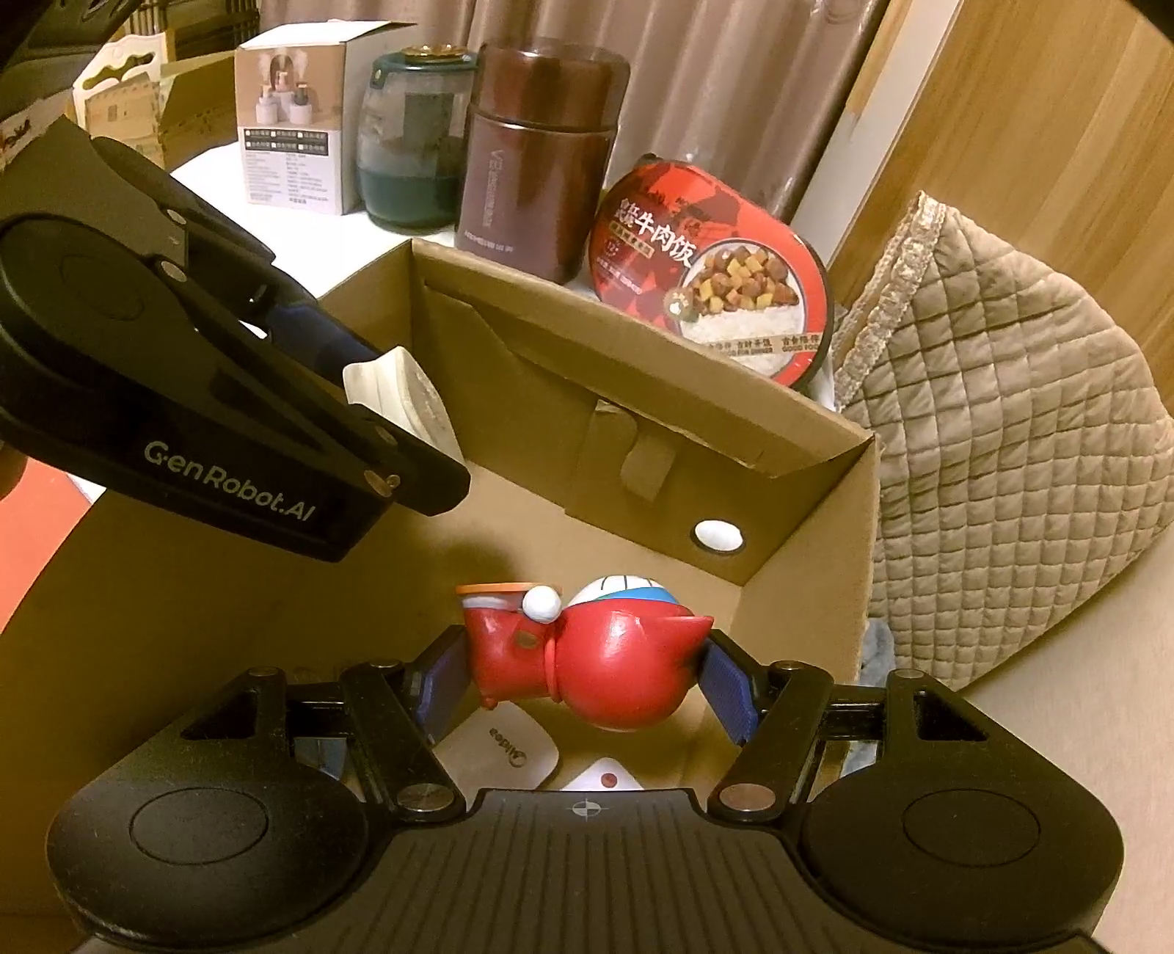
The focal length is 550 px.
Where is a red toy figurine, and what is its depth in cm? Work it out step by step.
Pixel: (621, 650)
Opposite edges: (470, 662), (702, 647)
Size in the image = sqrt((702 - 470)**2 + (662 - 647)**2) = 232 px
Physical size ~ 5.4 cm
Distance from the camera = focal length * physical size / size in the image = 550 * 5.4 / 232 = 12.8 cm
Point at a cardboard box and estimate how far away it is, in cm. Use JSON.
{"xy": [605, 435], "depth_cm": 24.0}
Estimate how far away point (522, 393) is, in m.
0.245
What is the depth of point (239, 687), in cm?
7.4
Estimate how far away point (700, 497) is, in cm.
25.0
